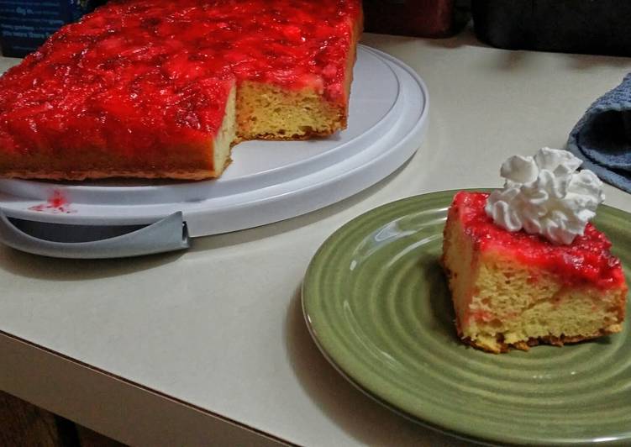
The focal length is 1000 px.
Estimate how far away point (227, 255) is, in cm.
47.6
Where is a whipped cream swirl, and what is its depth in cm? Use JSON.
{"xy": [546, 196], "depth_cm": 41.2}
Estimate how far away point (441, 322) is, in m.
0.418
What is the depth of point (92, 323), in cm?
43.5
